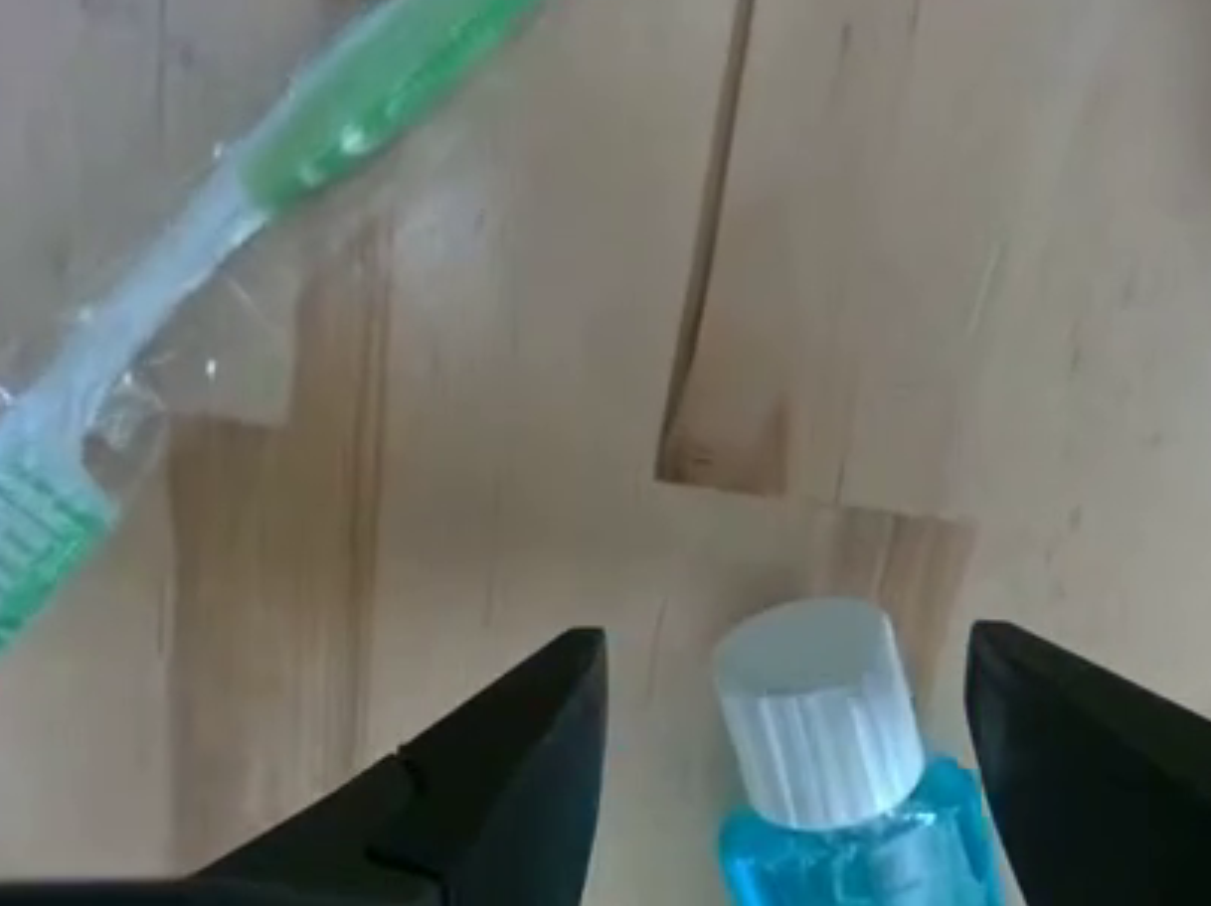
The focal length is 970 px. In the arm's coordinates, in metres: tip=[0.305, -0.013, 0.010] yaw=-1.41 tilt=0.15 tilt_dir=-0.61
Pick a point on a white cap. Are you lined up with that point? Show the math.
White cap: at (812, 707)
Spot straight below the gripper: (781, 625)
Offset right in the image: about 0.003 m
Offset up in the image: about -0.008 m
Image right, in the arm's axes = (cos(yaw), sin(yaw)) = (cos(-1.41), sin(-1.41)) = (0.160, -0.987)
Image up, in the arm's axes = (-sin(yaw), cos(yaw)) = (0.987, 0.160)
Move = offset right * image right + offset up * image up = 0.003 * (0.160, -0.987) + (-0.008) * (0.987, 0.160) = (-0.007, -0.004) m
New position = tip + move = (0.305, -0.013) + (-0.007, -0.004) = (0.298, -0.017) m
Length of the move = sqrt((-0.007)^2 + (-0.004)^2) = 0.008 m
Lined up (within 0.02 m)? 0.008 < 0.02, so yes
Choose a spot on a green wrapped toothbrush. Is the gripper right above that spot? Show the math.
Green wrapped toothbrush: at (123, 338)
Spot straight below the gripper: (781, 625)
Offset right in the image: about -0.075 m
Offset up in the image: about 0.036 m
Image right, in the arm's axes = (cos(yaw), sin(yaw)) = (cos(-1.41), sin(-1.41)) = (0.160, -0.987)
Image up, in the arm's axes = (-sin(yaw), cos(yaw)) = (0.987, 0.160)
Move = offset right * image right + offset up * image up = -0.075 * (0.160, -0.987) + 0.036 * (0.987, 0.160) = (0.024, 0.080) m
New position = tip + move = (0.305, -0.013) + (0.024, 0.080) = (0.329, 0.067) m
Length of the move = sqrt(0.024^2 + 0.080^2) = 0.084 m
Lined up (within 0.02 m)? 0.084 >= 0.02, so no
